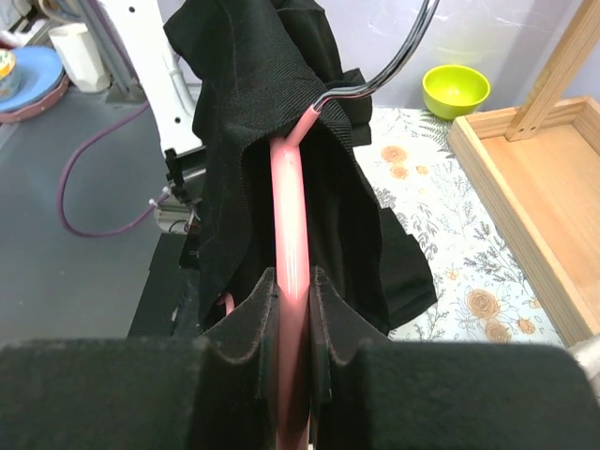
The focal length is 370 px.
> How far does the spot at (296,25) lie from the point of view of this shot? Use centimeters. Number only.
17.4
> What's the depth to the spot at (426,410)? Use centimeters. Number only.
3.0
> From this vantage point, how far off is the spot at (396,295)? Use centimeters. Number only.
46.9
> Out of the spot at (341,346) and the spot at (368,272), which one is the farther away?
spot at (368,272)
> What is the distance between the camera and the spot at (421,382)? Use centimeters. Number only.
3.2
